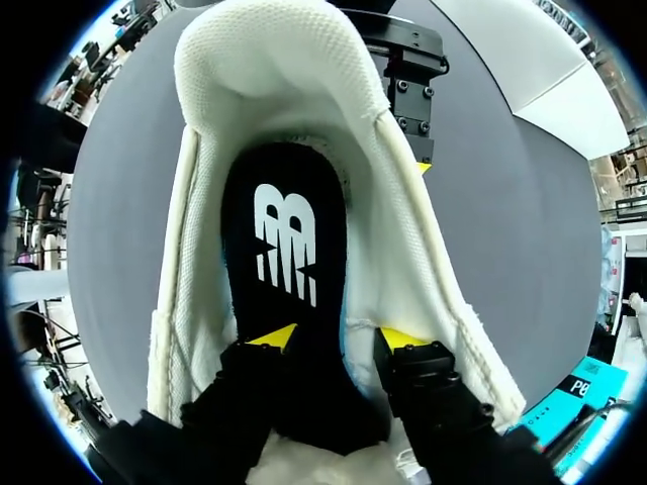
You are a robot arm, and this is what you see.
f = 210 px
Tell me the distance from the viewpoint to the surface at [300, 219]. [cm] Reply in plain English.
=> From where the picture was taken, the surface at [300, 219] is about 9.6 cm away.
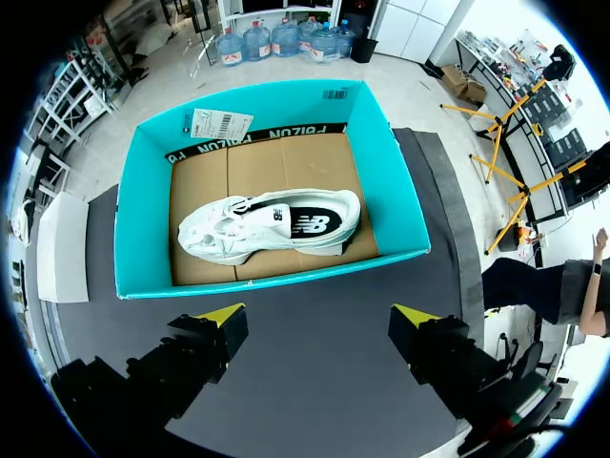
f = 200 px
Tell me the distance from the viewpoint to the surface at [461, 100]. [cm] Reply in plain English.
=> From where the picture was taken, the surface at [461, 100] is about 166.8 cm away.
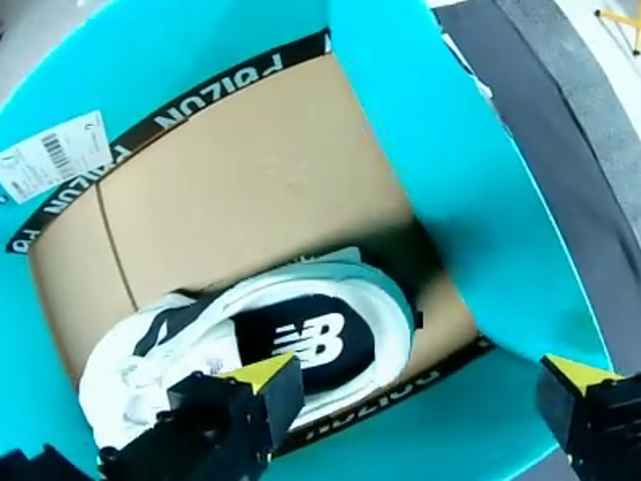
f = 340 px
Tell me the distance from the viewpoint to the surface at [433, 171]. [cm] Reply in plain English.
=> From where the picture was taken, the surface at [433, 171] is about 17.8 cm away.
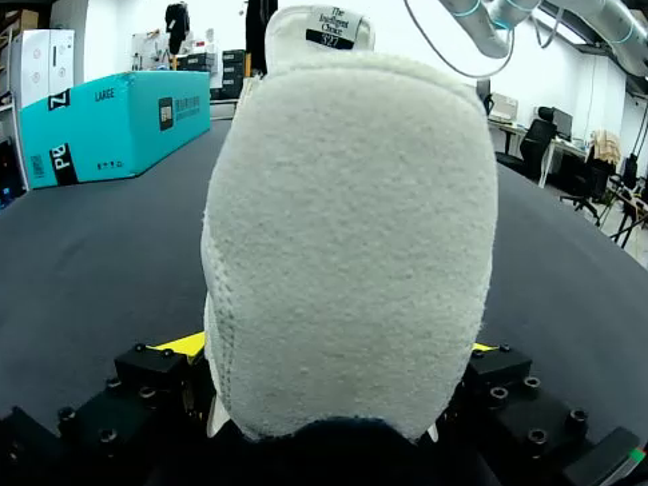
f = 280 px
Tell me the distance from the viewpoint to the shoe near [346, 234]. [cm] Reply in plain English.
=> From where the picture was taken, the shoe near [346, 234] is about 4.4 cm away.
